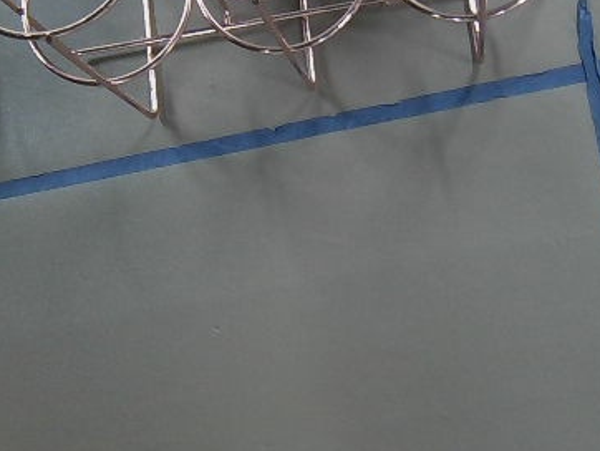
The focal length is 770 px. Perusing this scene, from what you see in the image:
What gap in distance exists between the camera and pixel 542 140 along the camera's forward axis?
0.385 metres

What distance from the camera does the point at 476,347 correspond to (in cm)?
37.7

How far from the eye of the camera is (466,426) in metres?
0.372

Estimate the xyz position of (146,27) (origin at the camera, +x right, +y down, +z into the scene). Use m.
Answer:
(-0.085, -0.110, 0.435)

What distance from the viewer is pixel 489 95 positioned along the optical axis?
15.52 inches

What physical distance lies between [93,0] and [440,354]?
276 mm

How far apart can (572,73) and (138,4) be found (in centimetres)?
23.9

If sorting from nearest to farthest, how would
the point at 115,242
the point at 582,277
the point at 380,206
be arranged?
1. the point at 582,277
2. the point at 380,206
3. the point at 115,242

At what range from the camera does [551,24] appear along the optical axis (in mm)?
393

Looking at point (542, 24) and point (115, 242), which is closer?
point (542, 24)

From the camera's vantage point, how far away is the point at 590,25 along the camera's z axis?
38.9cm

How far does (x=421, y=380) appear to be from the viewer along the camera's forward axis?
1.245ft

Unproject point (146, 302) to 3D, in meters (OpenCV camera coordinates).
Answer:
(-0.082, 0.041, 0.413)

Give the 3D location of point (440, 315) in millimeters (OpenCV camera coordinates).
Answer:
(70, 45, 382)

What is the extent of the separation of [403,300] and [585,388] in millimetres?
97

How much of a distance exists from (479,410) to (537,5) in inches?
8.19

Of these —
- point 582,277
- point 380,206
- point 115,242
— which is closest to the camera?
point 582,277

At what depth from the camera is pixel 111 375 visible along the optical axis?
0.411 m

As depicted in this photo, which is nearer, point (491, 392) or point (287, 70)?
point (491, 392)

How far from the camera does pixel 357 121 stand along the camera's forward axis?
40.6 cm

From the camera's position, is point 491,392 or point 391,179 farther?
point 391,179

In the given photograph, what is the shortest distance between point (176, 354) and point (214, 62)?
159 millimetres

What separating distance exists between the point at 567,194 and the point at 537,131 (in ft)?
0.116
